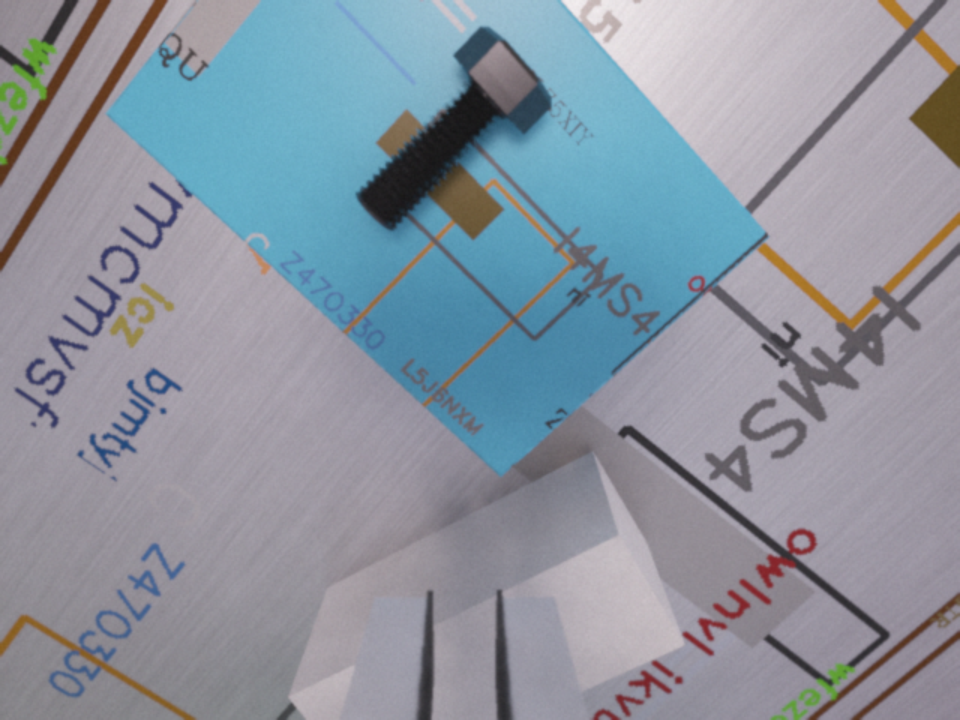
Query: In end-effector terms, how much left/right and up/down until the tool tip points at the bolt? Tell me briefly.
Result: You'd go 4mm left and 58mm up.
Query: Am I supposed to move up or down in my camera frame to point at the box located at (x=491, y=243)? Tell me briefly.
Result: Move the hand up.
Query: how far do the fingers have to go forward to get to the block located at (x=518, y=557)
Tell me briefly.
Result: The block located at (x=518, y=557): 57mm.
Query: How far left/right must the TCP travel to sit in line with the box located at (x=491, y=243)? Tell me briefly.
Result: 5mm right, approximately.
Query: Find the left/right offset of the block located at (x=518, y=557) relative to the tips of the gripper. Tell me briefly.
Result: About 11mm right, I think.
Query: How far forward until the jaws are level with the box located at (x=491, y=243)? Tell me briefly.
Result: The box located at (x=491, y=243) is 63mm ahead.
